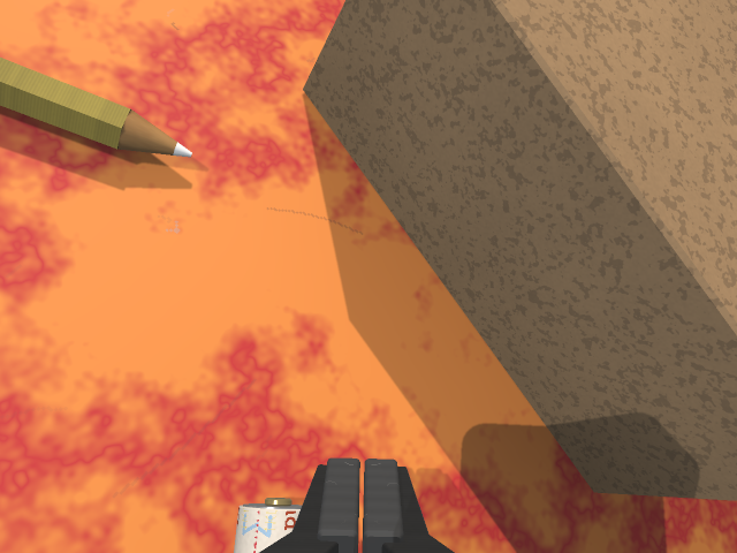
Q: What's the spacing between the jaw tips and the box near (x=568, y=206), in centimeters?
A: roughly 6.5 cm
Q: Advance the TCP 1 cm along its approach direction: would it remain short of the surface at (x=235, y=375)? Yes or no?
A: yes
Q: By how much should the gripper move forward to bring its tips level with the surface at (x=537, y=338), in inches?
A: Estimated 1.6 in.
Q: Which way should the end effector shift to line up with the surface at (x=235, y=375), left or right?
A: Easy: left.
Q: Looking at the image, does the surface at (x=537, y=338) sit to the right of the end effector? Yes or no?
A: yes
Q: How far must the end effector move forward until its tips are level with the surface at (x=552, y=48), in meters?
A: It's 0.019 m.
